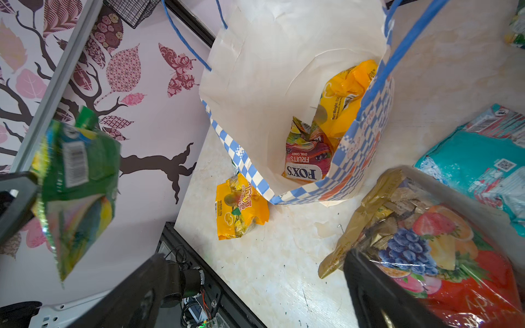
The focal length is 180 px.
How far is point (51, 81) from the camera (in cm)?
46.3
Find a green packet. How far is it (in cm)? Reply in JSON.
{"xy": [77, 170], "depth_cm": 16.6}
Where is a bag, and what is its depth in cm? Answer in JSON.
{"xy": [270, 56], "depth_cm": 38.2}
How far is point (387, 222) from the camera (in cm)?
25.9
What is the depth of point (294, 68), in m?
0.419
